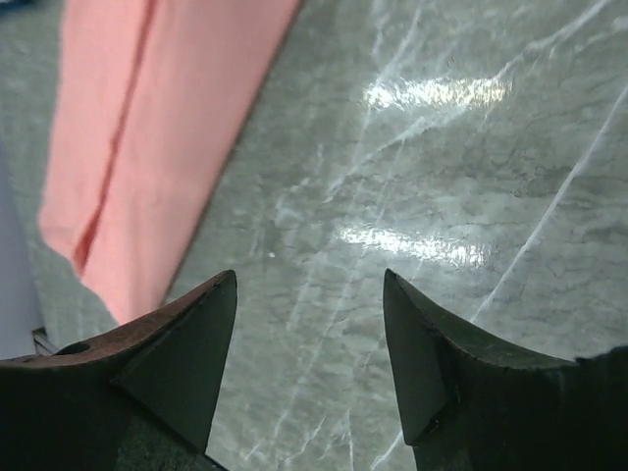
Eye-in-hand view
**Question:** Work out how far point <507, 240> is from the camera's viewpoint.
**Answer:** Around 191 mm

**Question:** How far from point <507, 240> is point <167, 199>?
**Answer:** Around 281 mm

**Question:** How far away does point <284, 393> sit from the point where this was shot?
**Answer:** Around 318 mm

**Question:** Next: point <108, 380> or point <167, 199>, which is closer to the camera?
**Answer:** Point <108, 380>

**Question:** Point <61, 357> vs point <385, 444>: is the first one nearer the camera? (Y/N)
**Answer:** Y

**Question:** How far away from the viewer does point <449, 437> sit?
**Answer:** Around 70 mm

